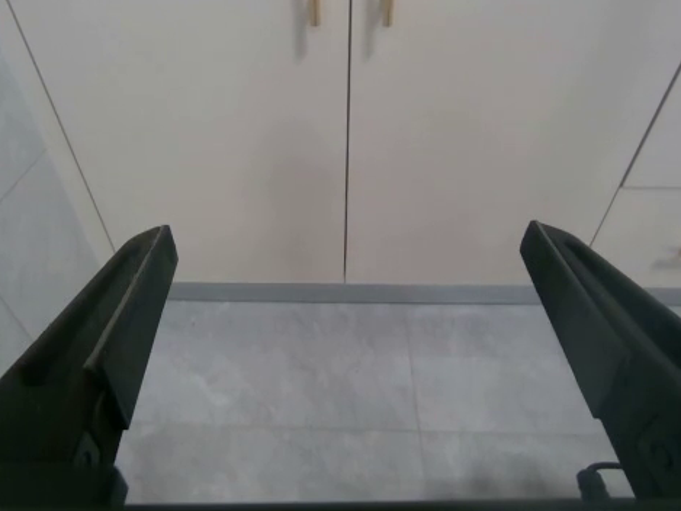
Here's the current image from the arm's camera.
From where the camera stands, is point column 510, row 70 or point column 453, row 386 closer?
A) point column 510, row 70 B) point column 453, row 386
A
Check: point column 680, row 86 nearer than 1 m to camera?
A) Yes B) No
A
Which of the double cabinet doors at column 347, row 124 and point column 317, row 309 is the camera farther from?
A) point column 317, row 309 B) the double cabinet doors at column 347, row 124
A
